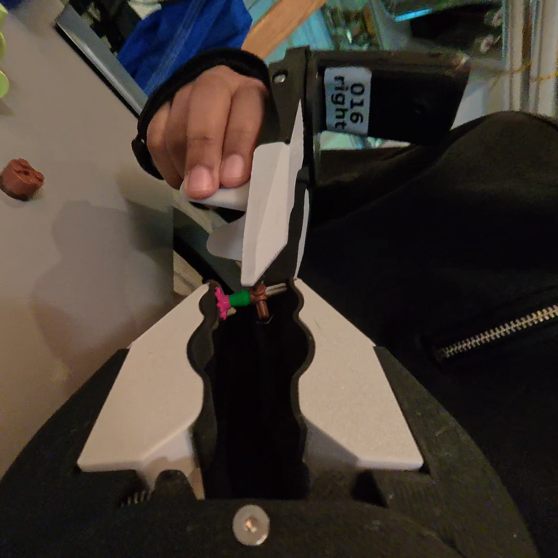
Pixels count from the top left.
1. Order the flower stem at [240, 299] and the silver screw at [250, 525] by distance to the camera: which is closest?
silver screw
2. Order the surface at [400, 207] and the surface at [517, 286] by distance to the camera: which is closest?
surface at [517, 286]
3. Order the surface at [193, 199] and the surface at [239, 458] by distance to the camera: which is closest?
surface at [193, 199]
4. Order the surface at [177, 292] and the surface at [432, 48] by distance to the camera: which is closest?
surface at [177, 292]
